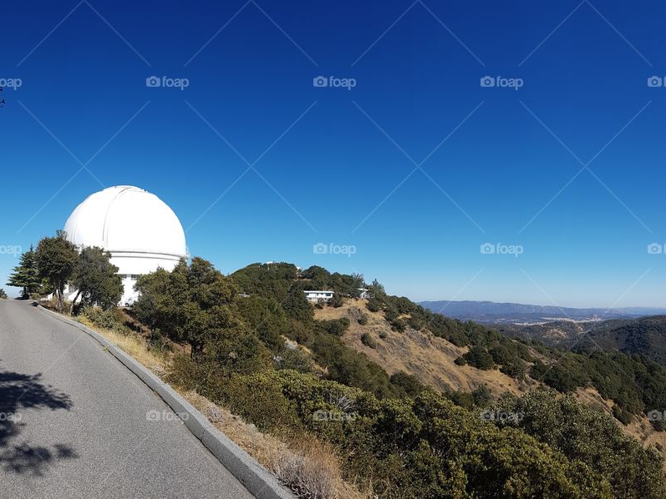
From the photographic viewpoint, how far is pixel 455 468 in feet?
17.4

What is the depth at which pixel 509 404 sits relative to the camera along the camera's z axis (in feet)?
47.1

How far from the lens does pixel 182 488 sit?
3.74 metres

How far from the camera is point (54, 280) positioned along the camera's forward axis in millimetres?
26364

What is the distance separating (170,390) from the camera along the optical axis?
672 centimetres

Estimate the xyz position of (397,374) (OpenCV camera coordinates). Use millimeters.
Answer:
(6660, 13127, 38688)

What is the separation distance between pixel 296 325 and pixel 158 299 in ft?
60.4

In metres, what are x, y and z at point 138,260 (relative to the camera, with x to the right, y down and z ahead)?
(-21.55, 1.26, 39.44)

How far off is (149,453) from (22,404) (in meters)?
3.04

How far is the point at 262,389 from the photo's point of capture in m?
7.51

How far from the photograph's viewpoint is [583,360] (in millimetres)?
60335

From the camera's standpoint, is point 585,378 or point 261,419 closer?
point 261,419

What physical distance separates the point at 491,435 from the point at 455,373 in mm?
44517

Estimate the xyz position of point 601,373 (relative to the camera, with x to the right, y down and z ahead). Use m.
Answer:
(39.15, 18.20, 55.26)

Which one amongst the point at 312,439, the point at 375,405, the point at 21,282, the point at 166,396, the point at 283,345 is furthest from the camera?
the point at 21,282

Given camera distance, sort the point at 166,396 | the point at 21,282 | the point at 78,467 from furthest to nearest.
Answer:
the point at 21,282 → the point at 166,396 → the point at 78,467

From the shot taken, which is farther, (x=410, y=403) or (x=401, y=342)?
(x=401, y=342)

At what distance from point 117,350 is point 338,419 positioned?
705 centimetres

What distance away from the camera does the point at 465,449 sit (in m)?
5.87

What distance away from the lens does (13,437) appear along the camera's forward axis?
177 inches

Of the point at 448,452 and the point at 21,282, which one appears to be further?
the point at 21,282

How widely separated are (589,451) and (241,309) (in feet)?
82.4

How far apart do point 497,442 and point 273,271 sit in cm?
6826
